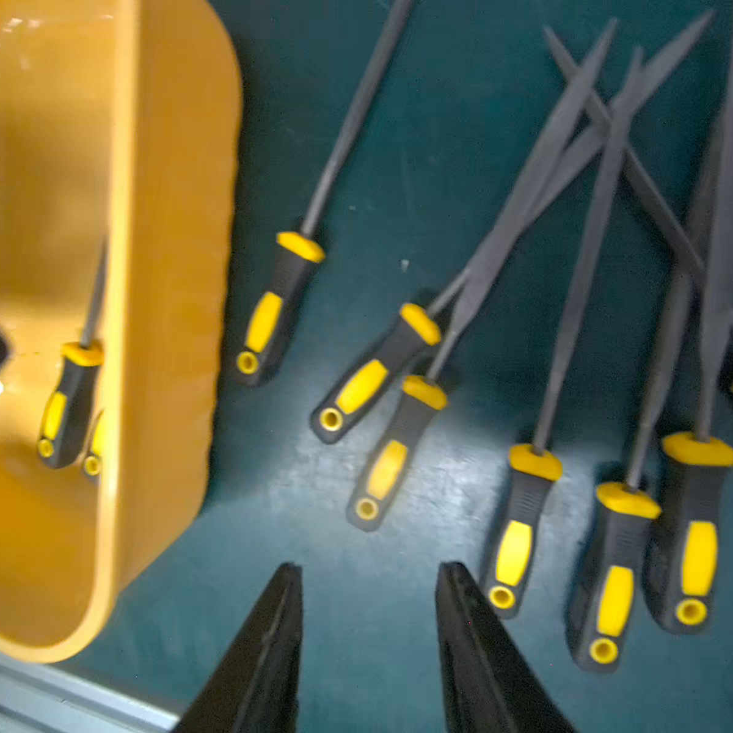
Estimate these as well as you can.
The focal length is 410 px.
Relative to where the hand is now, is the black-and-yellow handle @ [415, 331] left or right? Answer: right
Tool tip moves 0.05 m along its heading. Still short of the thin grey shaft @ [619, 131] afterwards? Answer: yes
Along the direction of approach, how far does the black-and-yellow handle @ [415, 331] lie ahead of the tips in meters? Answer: approx. 0.077 m
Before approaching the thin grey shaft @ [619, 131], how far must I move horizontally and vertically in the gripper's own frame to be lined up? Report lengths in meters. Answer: right by 0.086 m / up by 0.091 m
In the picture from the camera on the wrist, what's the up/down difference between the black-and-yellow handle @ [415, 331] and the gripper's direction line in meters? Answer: up by 0.030 m
